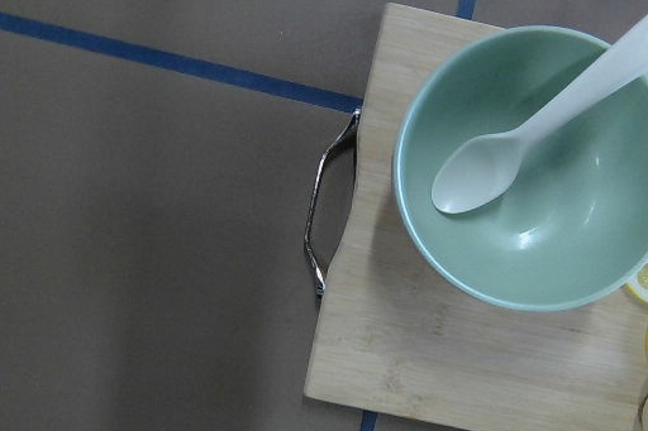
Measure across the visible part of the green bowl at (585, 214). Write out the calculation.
Physical size ~ 13.5 cm
Edges: (429, 77), (643, 263)
Apparent size = sqrt((643 - 429)**2 + (263 - 77)**2) = 284 px
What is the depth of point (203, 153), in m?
0.35
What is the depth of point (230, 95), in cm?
35.1
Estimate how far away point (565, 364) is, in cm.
35.8
